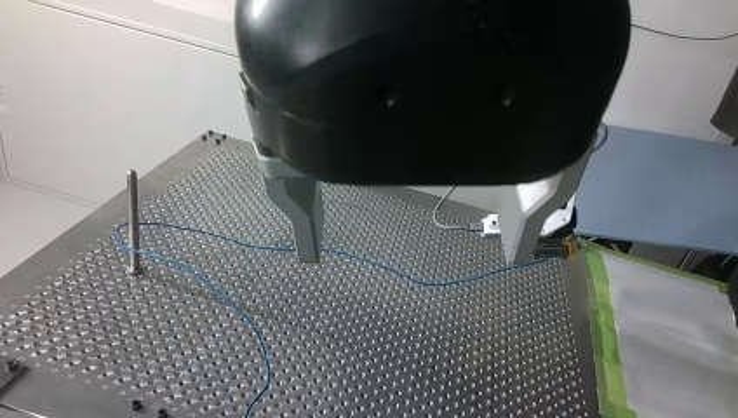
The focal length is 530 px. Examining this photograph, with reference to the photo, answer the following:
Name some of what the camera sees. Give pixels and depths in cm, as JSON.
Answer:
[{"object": "slim upright metal post", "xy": [133, 223], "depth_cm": 68.8}]

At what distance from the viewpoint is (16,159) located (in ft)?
6.171

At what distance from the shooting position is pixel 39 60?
5.458 feet

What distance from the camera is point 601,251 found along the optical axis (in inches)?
41.83

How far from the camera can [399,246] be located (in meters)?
0.925

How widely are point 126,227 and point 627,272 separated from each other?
0.890m

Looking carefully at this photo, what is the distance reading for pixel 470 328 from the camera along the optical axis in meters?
0.782

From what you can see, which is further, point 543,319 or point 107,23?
point 107,23

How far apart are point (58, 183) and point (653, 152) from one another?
1910mm

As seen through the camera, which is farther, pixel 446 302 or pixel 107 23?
pixel 107 23

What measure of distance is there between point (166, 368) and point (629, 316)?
0.729 m

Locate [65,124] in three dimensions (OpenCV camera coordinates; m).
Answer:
(-1.028, -0.335, 1.762)

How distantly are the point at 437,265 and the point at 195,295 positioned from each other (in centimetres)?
39.6

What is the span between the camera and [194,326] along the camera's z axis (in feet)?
2.203

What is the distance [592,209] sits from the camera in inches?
45.35

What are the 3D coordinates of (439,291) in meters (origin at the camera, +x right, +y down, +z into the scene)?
(0.102, 0.105, 0.840)

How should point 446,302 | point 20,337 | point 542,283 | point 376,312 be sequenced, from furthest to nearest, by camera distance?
point 542,283 > point 446,302 > point 376,312 > point 20,337

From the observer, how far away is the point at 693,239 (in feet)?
3.497
